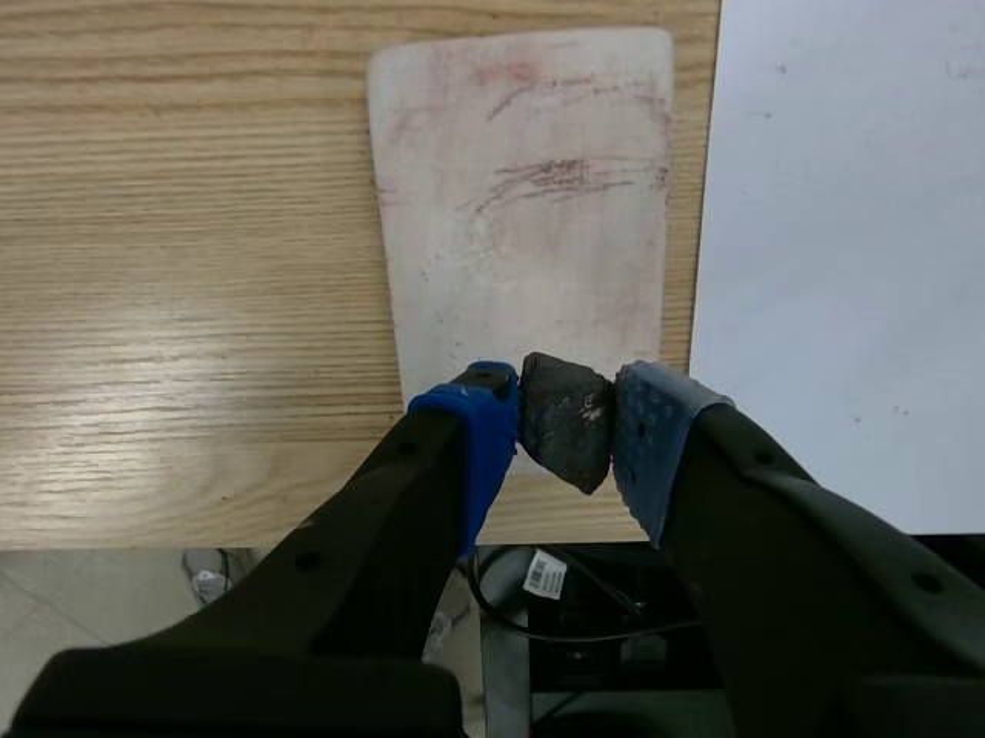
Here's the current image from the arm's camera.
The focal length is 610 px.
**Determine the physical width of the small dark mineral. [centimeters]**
About 2.2 centimetres

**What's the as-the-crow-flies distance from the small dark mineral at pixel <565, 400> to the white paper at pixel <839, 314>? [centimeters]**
About 7.4 centimetres

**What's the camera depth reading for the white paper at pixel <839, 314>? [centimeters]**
About 15.1 centimetres

